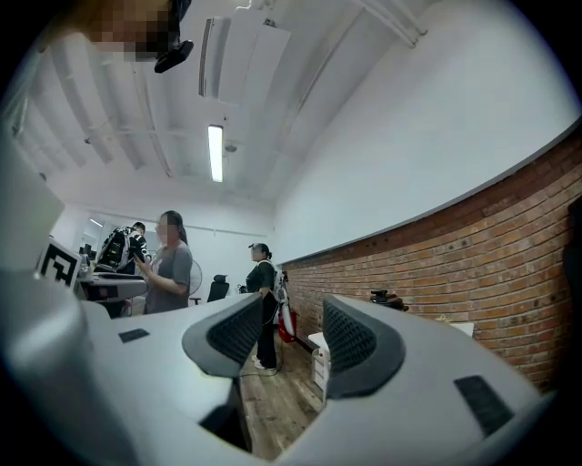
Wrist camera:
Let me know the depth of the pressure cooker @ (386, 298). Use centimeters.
That's 60.2 cm.

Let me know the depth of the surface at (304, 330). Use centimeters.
That's 183.4 cm.

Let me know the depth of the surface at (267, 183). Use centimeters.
That's 306.7 cm.

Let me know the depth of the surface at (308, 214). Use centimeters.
That's 194.8 cm.

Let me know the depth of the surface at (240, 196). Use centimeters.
That's 353.6 cm.

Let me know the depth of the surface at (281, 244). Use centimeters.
That's 290.6 cm.

